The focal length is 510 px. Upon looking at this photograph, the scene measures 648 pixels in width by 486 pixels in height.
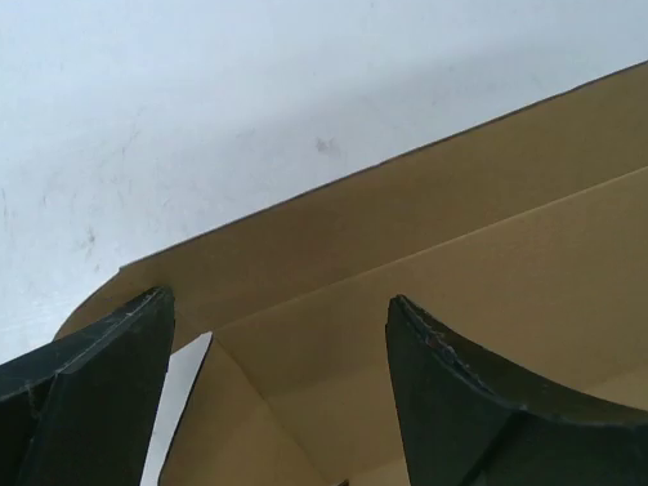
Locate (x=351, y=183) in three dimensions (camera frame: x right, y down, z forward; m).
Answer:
(0.008, -0.018, 0.154)

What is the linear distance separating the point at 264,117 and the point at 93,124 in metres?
0.13

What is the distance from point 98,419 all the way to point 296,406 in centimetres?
16.6

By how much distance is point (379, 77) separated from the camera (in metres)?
0.44

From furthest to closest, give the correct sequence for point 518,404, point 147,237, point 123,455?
point 147,237 → point 123,455 → point 518,404

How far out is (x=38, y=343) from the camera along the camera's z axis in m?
0.34

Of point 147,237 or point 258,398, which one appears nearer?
point 258,398

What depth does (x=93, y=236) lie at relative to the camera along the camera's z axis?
35.9cm

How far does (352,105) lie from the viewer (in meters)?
0.43

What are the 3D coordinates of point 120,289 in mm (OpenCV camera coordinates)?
(-62, 14, 151)

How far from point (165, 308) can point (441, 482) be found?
84 millimetres

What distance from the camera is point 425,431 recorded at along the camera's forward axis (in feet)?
0.34

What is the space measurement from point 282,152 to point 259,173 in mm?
26

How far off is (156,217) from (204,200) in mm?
38

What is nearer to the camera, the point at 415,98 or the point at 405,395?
the point at 405,395

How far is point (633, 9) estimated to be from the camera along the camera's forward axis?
518 mm

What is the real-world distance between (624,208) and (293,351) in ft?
0.48

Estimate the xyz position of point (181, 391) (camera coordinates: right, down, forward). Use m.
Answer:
(-0.102, 0.105, 0.354)

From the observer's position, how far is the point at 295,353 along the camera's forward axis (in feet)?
0.73

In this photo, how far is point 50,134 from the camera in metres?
0.36

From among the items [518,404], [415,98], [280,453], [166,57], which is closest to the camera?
[518,404]

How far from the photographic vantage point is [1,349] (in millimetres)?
331

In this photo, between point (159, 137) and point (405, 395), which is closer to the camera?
point (405, 395)
